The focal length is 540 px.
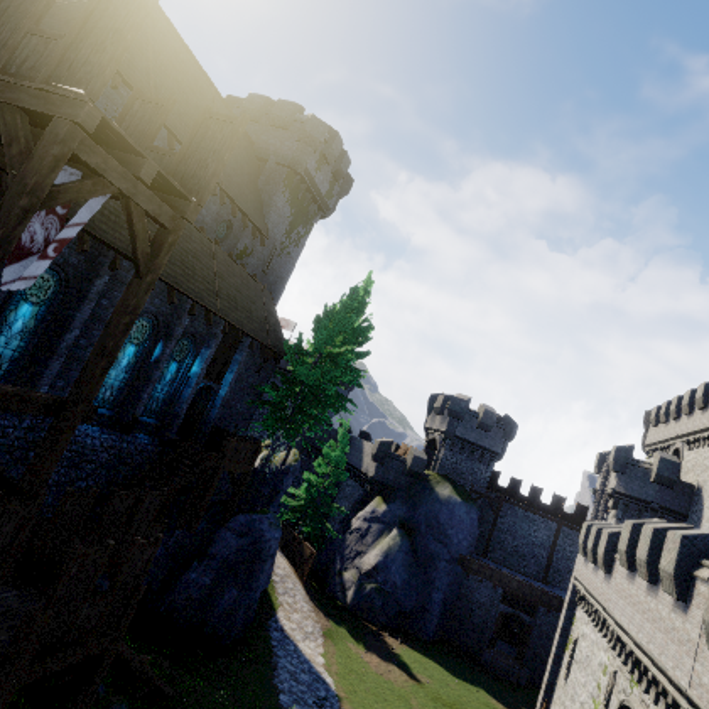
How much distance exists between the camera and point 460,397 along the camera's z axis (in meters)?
47.3

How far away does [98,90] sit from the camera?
784cm

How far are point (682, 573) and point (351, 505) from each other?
117 ft

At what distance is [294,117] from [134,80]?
581 inches

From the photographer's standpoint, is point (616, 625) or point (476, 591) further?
point (476, 591)

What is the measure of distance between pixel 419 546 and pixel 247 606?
17292 mm

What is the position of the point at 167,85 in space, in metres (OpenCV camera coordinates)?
(-8.05, -11.73, 22.96)

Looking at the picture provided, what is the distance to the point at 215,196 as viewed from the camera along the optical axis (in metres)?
27.0

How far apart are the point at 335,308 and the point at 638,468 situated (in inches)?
986

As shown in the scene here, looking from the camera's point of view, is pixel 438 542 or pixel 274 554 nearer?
pixel 274 554

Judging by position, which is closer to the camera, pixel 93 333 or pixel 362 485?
pixel 93 333

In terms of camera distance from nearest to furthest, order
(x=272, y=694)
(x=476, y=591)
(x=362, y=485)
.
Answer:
(x=272, y=694) → (x=476, y=591) → (x=362, y=485)

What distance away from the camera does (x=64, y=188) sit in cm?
824

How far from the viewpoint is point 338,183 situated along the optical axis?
125ft

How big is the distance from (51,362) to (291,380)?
14965mm

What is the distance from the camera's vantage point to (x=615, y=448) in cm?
3969

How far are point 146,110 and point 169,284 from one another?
10.1 metres

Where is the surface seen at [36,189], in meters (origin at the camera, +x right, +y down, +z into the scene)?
(-4.46, -2.35, 7.75)

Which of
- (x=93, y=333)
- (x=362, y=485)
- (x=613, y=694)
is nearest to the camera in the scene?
(x=93, y=333)

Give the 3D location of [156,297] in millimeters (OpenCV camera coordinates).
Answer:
(-7684, -2310, 21613)

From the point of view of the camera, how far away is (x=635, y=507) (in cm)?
3820

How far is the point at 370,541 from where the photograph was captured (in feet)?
141

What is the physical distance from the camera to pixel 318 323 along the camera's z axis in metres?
30.8
